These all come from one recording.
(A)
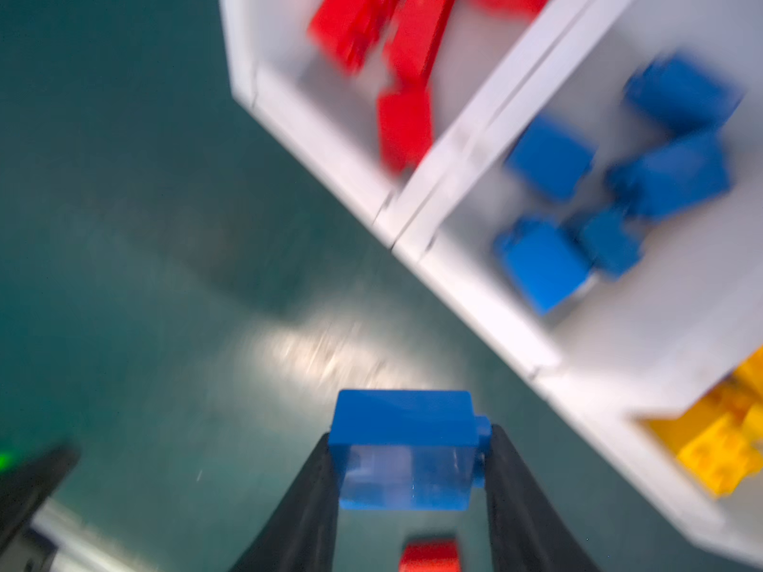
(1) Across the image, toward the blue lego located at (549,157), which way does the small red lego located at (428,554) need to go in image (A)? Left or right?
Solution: right
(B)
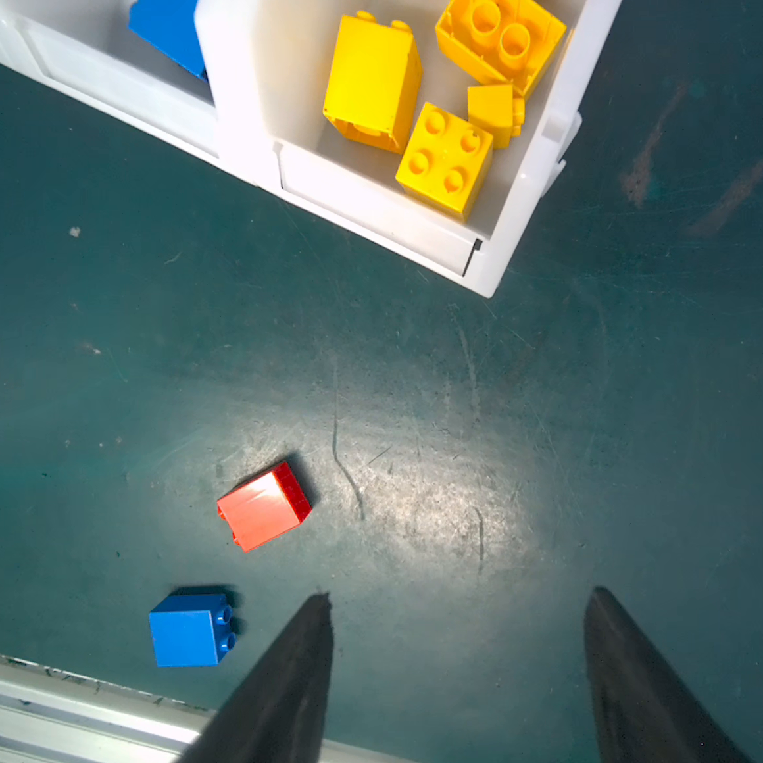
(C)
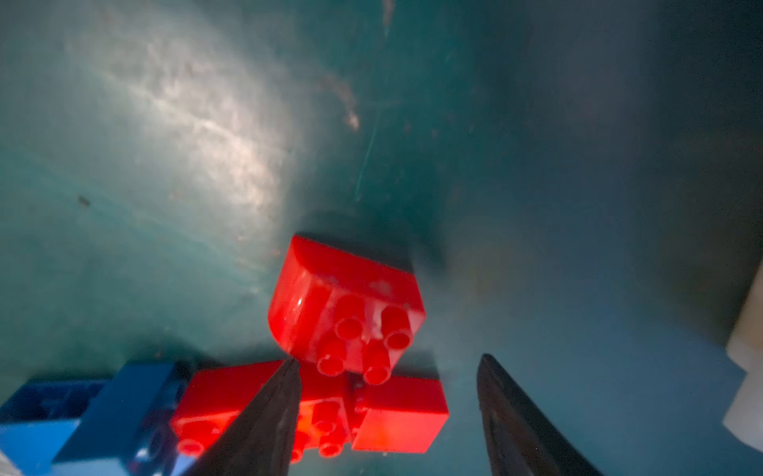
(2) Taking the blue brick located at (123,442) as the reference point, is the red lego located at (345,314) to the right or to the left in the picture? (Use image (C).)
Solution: right
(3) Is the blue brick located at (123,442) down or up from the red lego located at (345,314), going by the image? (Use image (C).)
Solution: down
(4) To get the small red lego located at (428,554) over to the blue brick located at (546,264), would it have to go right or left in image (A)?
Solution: right
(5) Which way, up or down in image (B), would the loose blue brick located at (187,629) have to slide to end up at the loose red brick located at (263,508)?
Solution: up
